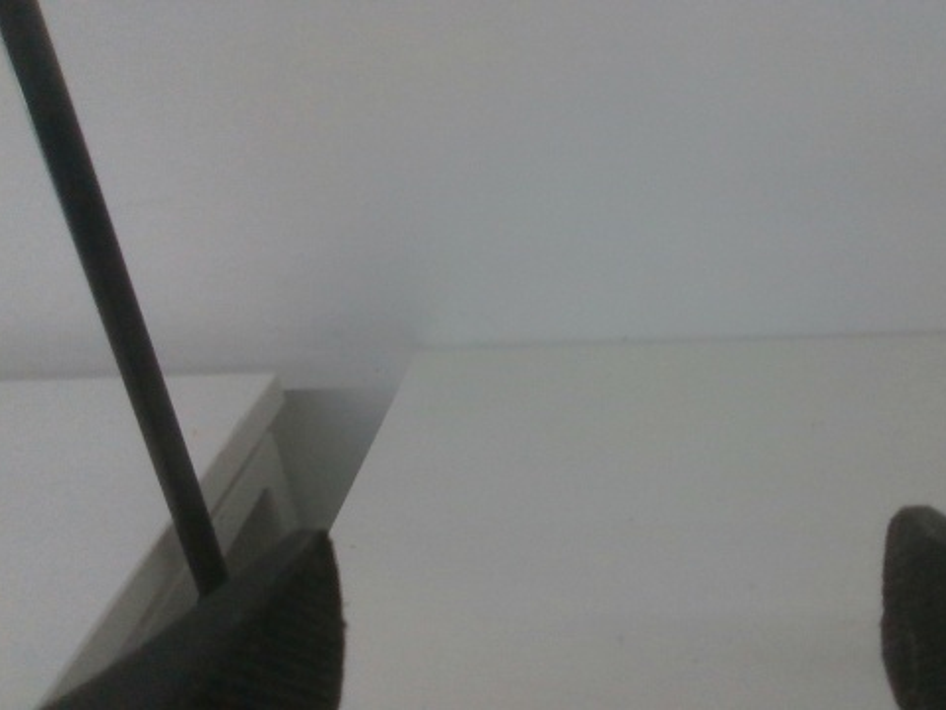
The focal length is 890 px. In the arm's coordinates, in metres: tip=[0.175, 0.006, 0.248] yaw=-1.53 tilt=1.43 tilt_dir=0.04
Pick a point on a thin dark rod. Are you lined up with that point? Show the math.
Thin dark rod: at (113, 296)
Going straight down, the gripper lands: below the picture
Offset right in the picture ≈ -0.230 m
Offset up in the picture ≈ 0.294 m
Picture right, in the arm's axes = (cos(yaw), sin(yaw)) = (cos(-1.53), sin(-1.53)) = (0.041, -0.999)
Picture up, in the arm's axes = (-sin(yaw), cos(yaw)) = (0.999, 0.041)
Move = offset right × picture right + offset up × picture up = -0.230 × (0.041, -0.999) + 0.294 × (0.999, 0.041) = (0.284, 0.242) m
Target = tip + move = (0.175, 0.006) + (0.284, 0.242) = (0.459, 0.248) m
Length of the move = √(0.284² + 0.242²) = 0.373 m
Lined up (within 0.02 m)? 0.373 ≥ 0.02, so no
